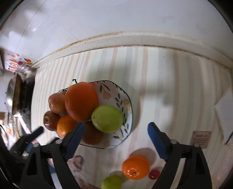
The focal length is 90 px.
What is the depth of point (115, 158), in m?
0.196
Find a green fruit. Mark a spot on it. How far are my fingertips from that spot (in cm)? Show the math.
Where the fingertips would meet: at (116, 123), depth ≈ 12.9 cm
Green fruit: at (107, 118), depth ≈ 14.9 cm
Ahead = object depth − fingertip depth = 14.9 − 12.9 = 2.0 cm
Right of the fingertips ≈ -1.5 cm
Down from the fingertips ≈ -0.3 cm
Straight-line distance = √(ahead² + right² + down²) = √(2.0² + (-1.5)² + (-0.3)²) = 2.5 cm
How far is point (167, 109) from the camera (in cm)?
17.5
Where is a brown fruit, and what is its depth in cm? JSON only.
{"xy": [91, 135], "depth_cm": 16.6}
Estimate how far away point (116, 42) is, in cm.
21.9
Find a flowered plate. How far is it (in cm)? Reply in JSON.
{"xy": [128, 101], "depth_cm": 17.6}
